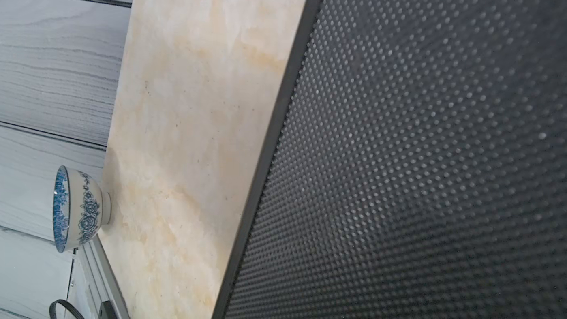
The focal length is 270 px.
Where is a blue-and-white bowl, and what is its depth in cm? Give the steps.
Location: (79, 210)
Opposite edges: (81, 172), (81, 245)
Apparent size = 245 − 172 = 73 px
True size ≈ 9.2 cm
Depth = focal length × true size ÷ apparent size = 270 × 9.2 ÷ 73 = 34.0 cm
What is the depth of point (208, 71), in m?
0.244
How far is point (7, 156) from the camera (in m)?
0.427
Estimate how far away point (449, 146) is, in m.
0.068
